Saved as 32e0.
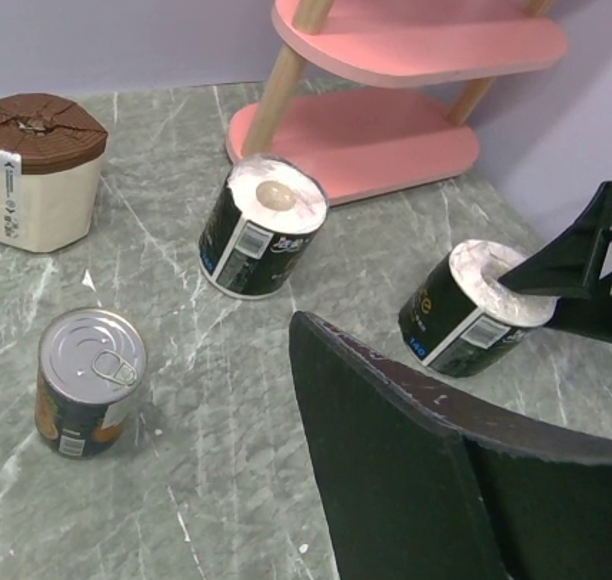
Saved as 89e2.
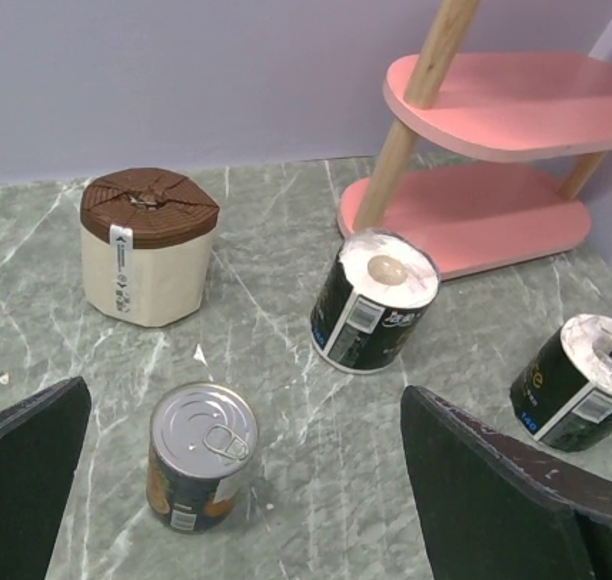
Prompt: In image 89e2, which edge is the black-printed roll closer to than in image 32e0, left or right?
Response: right

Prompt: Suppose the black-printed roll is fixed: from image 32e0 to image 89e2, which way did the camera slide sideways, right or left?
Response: left

